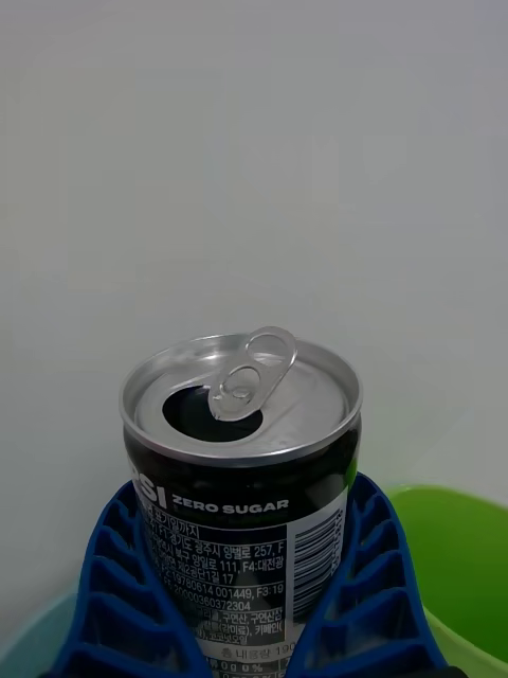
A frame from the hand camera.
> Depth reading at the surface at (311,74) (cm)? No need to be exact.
20
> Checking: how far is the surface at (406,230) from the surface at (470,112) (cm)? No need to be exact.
8
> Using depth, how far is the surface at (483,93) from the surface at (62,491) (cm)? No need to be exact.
34
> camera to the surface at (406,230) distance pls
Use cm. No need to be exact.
27
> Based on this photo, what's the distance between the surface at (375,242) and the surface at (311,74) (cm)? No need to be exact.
10
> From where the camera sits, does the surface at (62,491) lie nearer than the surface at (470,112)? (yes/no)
Yes.
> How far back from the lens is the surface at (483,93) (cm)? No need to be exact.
26
